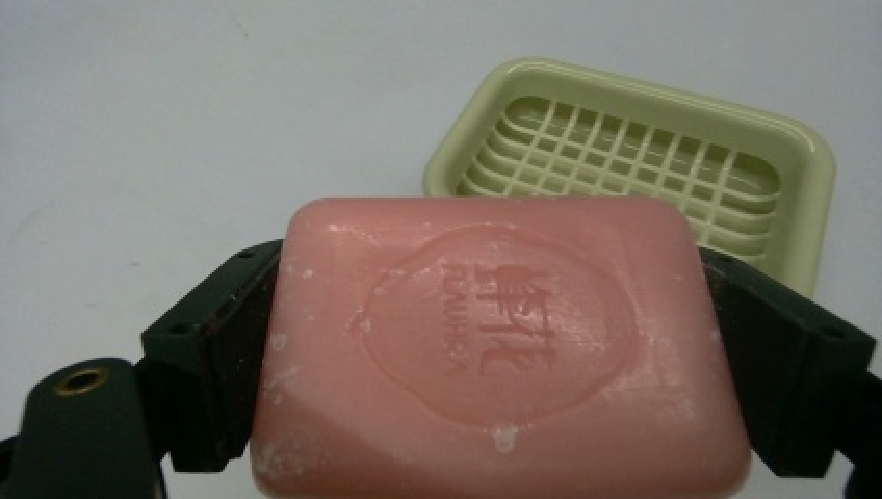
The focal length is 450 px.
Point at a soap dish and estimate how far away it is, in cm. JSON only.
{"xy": [568, 129], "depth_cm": 18.1}
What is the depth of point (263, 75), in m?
0.25
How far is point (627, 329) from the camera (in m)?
0.07
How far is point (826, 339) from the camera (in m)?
0.06
